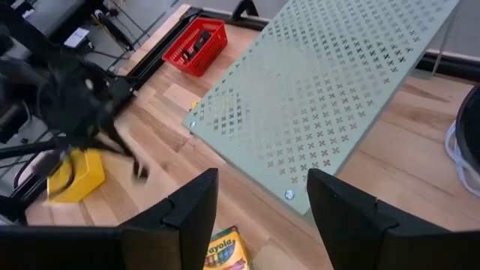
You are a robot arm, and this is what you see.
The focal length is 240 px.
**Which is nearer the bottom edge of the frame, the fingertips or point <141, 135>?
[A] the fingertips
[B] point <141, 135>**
[A] the fingertips

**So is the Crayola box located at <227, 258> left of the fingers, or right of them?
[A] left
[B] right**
[A] left

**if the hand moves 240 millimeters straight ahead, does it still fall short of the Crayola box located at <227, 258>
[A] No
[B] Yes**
[A] No

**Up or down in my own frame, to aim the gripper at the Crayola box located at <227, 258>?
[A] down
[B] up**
[A] down

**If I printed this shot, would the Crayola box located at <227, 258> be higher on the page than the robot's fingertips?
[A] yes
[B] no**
[B] no

